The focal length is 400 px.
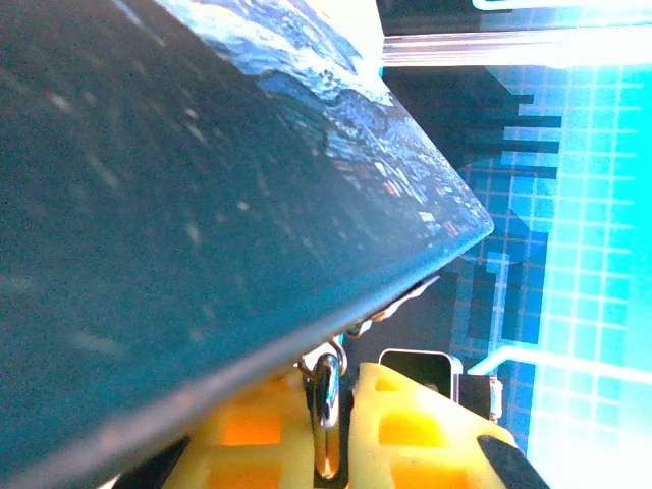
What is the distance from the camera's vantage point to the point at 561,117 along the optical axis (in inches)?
25.29

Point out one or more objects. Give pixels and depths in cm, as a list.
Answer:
- padlock (329, 387): 7.4 cm

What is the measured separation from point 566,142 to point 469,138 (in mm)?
151

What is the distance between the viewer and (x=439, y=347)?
64.4cm

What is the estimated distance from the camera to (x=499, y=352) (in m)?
0.615

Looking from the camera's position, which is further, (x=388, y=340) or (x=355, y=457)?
(x=388, y=340)

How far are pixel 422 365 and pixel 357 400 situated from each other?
0.157 m

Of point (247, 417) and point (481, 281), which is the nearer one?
point (247, 417)

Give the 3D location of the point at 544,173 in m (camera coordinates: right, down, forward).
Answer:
(0.354, -0.114, 0.637)

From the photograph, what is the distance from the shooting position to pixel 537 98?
2.160 feet

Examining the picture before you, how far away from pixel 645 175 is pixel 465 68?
0.333 m

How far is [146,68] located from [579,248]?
27.11 inches

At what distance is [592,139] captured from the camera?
0.623 meters

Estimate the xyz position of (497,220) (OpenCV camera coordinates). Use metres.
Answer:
(0.281, -0.038, 0.648)

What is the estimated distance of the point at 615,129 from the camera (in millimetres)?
616

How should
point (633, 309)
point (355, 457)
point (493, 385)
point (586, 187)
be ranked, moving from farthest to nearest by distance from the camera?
point (586, 187) > point (633, 309) > point (493, 385) > point (355, 457)

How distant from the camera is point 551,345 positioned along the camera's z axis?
0.595 meters

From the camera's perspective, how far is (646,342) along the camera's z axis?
0.558 meters
